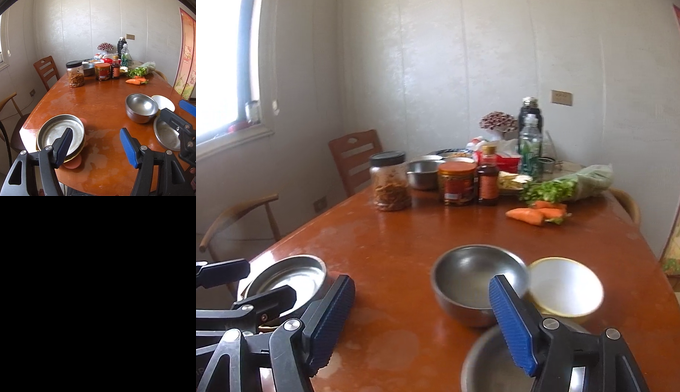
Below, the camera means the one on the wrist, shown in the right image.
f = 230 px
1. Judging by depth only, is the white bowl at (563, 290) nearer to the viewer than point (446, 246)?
Yes
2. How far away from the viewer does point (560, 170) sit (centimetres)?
Roughly 88.4 centimetres from the viewpoint.
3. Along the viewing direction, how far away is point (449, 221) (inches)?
Maybe 20.1 inches.
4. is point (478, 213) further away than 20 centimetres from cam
Yes
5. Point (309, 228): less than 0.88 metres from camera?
Yes
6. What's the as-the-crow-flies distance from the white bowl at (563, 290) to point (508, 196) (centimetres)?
Somewhere around 38.4 centimetres.
